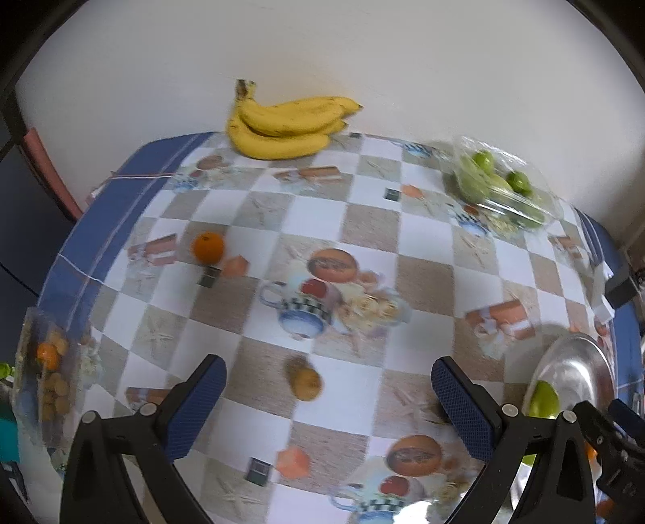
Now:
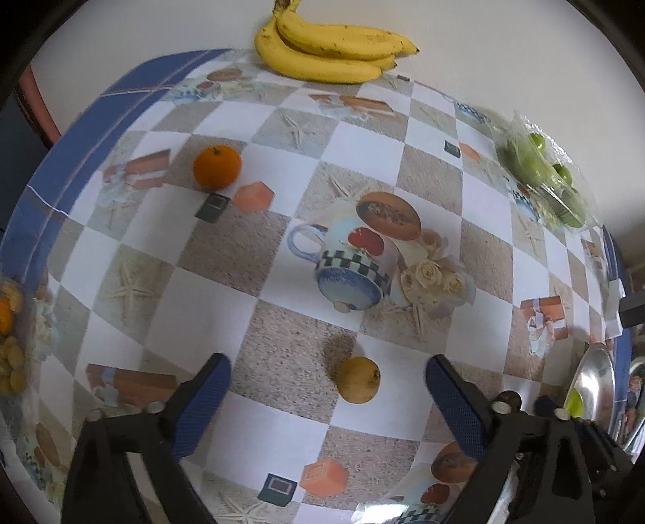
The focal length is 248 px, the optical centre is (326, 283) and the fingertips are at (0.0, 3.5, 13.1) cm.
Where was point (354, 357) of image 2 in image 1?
[302, 368]
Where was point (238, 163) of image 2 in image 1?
[222, 245]
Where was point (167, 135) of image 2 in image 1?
[172, 222]
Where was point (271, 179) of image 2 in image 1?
[246, 252]
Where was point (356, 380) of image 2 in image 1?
[300, 382]
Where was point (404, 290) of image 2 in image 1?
[343, 319]
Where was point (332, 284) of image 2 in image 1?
[290, 322]
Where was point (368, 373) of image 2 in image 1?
[308, 377]
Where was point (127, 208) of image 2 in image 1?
[150, 279]
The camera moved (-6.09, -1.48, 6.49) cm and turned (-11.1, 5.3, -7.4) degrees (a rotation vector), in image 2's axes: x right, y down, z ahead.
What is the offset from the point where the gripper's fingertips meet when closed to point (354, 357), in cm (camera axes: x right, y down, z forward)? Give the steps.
Match in image 1: (302, 368)
Lens distortion: small
Without the rotation = (302, 368) rotated by (11.1, -5.3, 7.4) degrees = (273, 313)
Parallax in x = 273 - 354 = -81 px
Pixels from centre = 273 - 326 = -53 px
Depth = (focal length * move right - pixels from centre * move ahead) / parallax = (248 * (-6.09) - (-53) * 6.49) / (-81) = (-1510.32 - (-343.97)) / (-81) = -1166.35 / (-81) = 14.4 cm
Right of the camera = (x - centre x) * depth / focal length = (354 - 326) * 14.4 / 248 = 1.6 cm
Down from the camera = (y - centre y) * depth / focal length = (357 - 283) * 14.4 / 248 = 4.3 cm
Offset = (right, down, depth) - fingertips = (1.6, 4.3, 14.4) - (0.0, 3.5, 13.1) = (1.6, 0.8, 1.3) cm
Between the fingers? maybe
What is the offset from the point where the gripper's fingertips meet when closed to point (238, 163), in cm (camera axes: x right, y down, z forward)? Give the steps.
Match in image 1: (222, 245)
Lens distortion: significant, but it mostly cancels in the depth
Without the rotation = (222, 245) rotated by (11.1, -5.3, 7.4) degrees = (197, 174)
Parallax in x = 197 - 238 = -41 px
Pixels from centre = 197 - 326 = -129 px
Depth = (focal length * move right - pixels from centre * move ahead) / parallax = (248 * (-6.09) - (-129) * 6.49) / (-41) = (-1510.32 - (-837.21)) / (-41) = -673.11 / (-41) = 16.4 cm
Right of the camera: about -6.7 cm
Down from the camera: about -9.1 cm
Offset = (right, down, depth) - fingertips = (-6.7, -9.1, 16.4) - (0.0, 3.5, 13.1) = (-6.7, -12.6, 3.3) cm
Between the fingers? no
